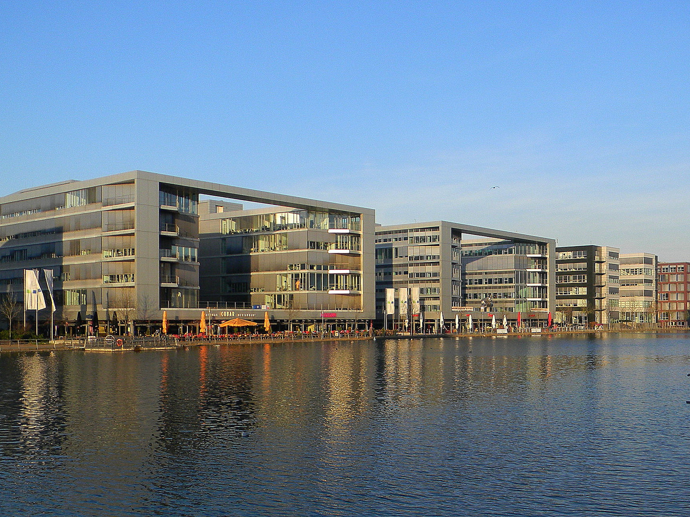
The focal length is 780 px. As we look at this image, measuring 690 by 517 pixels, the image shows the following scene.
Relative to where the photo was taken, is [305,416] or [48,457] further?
[305,416]

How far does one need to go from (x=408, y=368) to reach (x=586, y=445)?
35980mm

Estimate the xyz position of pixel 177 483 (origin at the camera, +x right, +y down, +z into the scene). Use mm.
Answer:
(-5315, 7132, 24948)

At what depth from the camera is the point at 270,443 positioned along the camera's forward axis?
3092 centimetres

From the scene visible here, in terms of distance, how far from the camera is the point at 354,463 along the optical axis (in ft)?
90.2

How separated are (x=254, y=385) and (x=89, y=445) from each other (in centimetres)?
2083

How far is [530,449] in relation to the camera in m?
29.7

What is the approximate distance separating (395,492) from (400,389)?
84.3 ft

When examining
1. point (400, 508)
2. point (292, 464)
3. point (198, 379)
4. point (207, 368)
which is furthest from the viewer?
point (207, 368)

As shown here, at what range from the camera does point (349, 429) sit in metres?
34.1

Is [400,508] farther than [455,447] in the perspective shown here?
No

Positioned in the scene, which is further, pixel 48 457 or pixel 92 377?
pixel 92 377

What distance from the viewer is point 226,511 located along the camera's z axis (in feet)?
71.9

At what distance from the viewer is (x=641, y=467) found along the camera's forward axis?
26700mm

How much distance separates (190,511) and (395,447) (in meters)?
10.2

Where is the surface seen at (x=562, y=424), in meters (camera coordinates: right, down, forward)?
(9.89, 7.55, 35.31)

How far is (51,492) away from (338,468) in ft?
29.9

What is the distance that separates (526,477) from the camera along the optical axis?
2538 cm

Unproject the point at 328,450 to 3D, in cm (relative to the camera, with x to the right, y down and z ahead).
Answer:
(-60, 728, 2968)

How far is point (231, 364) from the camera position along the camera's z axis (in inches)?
2753

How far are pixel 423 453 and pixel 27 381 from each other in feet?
113

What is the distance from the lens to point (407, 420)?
36527mm

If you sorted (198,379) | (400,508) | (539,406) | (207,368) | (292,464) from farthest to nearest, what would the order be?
(207,368) → (198,379) → (539,406) → (292,464) → (400,508)
